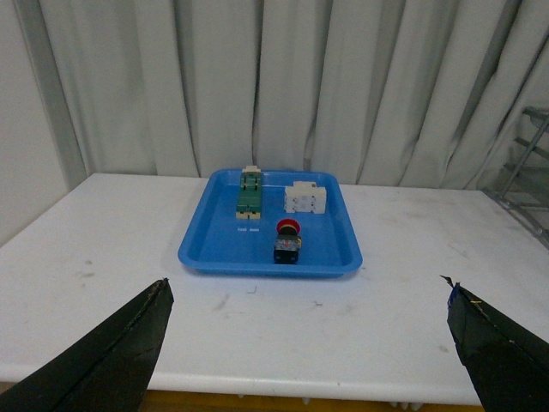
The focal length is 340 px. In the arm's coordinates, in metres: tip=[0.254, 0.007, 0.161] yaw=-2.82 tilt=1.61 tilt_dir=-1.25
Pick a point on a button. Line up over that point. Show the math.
Button: pixel (287, 241)
Spot straight below the gripper: below the picture
Gap right in the picture ~ 0.021 m
Gap up in the picture ~ 0.347 m
Picture right, in the arm's axes = (cos(yaw), sin(yaw)) = (cos(-2.82), sin(-2.82)) = (-0.949, -0.316)
Picture up, in the arm's axes = (-sin(yaw), cos(yaw)) = (0.316, -0.949)
Move = gap right * picture right + gap up * picture up = 0.021 * (-0.949, -0.316) + 0.347 * (0.316, -0.949) = (0.090, -0.336) m
Target = tip + move = (0.254, 0.007) + (0.090, -0.336) = (0.344, -0.329) m
Distance to move = sqrt(0.090**2 + (-0.336)**2) = 0.348 m
Already lined up (within 0.02 m)? 0.348 >= 0.02, so no
